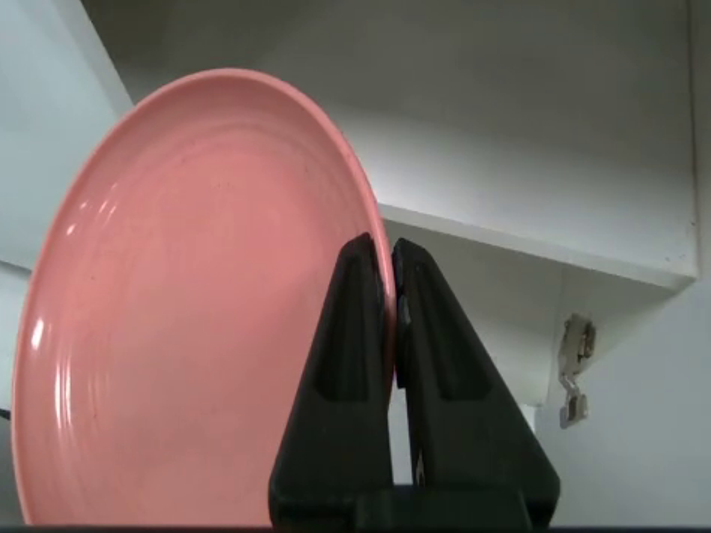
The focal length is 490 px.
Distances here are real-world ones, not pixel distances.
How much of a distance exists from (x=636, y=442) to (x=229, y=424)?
1.019 feet

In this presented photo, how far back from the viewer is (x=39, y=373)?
0.596 feet

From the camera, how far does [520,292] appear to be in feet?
1.91

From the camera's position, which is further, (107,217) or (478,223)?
(478,223)

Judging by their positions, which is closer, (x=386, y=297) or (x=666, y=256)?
(x=386, y=297)

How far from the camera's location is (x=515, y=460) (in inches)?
2.74

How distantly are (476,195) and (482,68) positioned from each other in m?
0.12

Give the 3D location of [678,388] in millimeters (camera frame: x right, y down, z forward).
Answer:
(198, 75, 299)

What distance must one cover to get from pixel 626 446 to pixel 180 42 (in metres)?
0.48

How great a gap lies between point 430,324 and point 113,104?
0.29 metres

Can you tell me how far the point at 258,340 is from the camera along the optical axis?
148 millimetres

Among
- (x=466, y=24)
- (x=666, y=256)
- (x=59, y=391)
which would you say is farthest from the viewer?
(x=466, y=24)

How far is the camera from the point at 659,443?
31.2cm

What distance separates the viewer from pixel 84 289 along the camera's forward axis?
18.6cm

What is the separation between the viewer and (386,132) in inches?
14.17

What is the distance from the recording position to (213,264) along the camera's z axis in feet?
0.53

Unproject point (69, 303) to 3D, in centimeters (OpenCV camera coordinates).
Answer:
(-11.0, 1.4, 18.6)

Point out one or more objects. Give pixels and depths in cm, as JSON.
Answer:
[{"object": "cabinet shelf", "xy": [532, 235], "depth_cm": 31.9}, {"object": "plate", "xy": [187, 297], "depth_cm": 16.5}]
